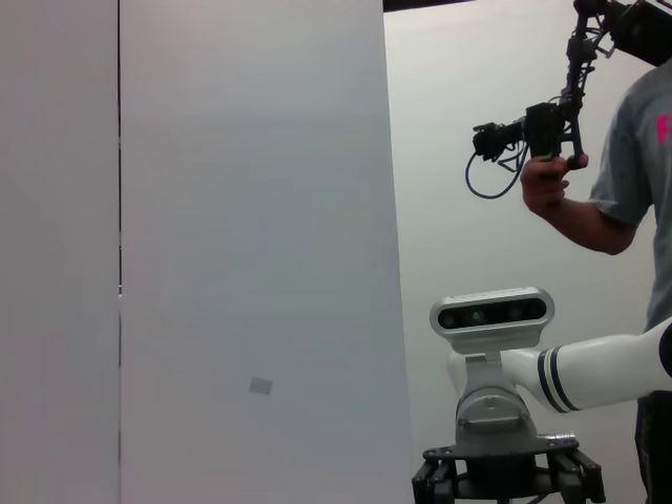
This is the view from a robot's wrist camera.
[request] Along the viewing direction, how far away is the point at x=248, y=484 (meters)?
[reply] About 0.826 meters from the camera.
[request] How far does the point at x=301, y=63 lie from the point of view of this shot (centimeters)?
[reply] 90.8 centimeters, roughly.
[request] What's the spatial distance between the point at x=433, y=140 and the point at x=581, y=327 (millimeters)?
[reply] About 819 millimeters, straight-line.
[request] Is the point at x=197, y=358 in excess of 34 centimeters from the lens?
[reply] Yep.
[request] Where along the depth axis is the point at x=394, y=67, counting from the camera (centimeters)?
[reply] Approximately 240.0 centimeters.
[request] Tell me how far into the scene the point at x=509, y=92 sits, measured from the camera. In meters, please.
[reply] 2.341 meters or so.
